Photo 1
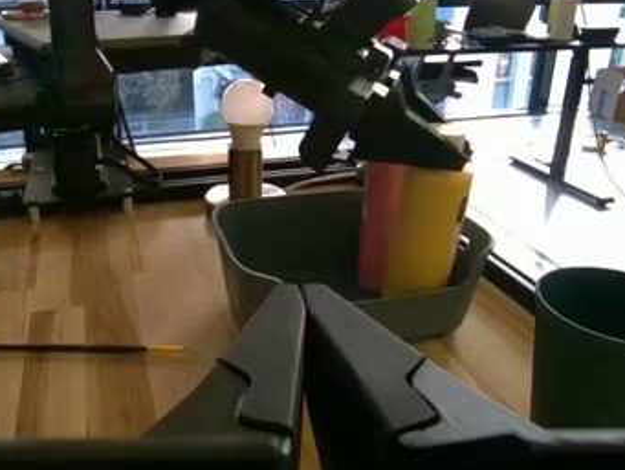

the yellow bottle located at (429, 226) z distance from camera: 44.1 cm
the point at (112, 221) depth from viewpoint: 66.1 cm
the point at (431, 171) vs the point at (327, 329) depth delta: 33.9 cm
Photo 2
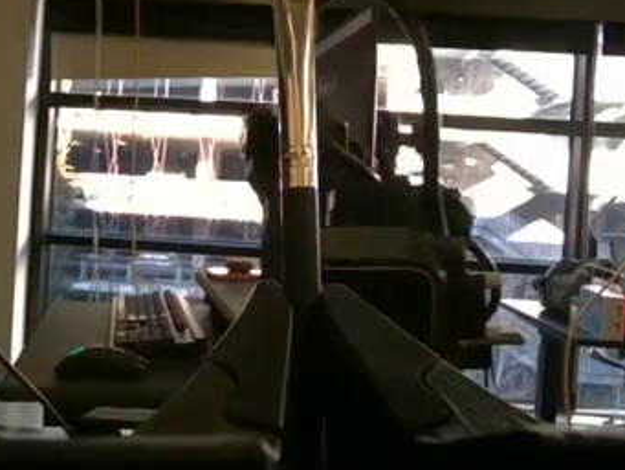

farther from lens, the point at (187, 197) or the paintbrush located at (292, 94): the point at (187, 197)
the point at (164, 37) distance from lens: 327.4 cm
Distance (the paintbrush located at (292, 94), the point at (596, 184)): 364.5 cm
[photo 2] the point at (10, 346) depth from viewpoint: 315.7 cm
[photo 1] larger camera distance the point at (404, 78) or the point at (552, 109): the point at (552, 109)
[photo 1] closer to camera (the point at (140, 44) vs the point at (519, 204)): the point at (140, 44)
